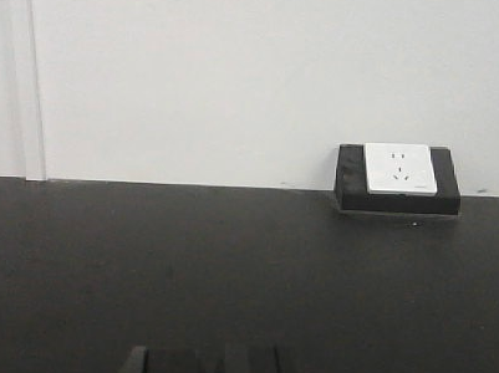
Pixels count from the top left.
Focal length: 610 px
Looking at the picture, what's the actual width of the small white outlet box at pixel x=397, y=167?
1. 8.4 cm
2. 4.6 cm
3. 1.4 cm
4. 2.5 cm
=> 1
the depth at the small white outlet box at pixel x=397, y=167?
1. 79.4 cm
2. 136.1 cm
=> 1
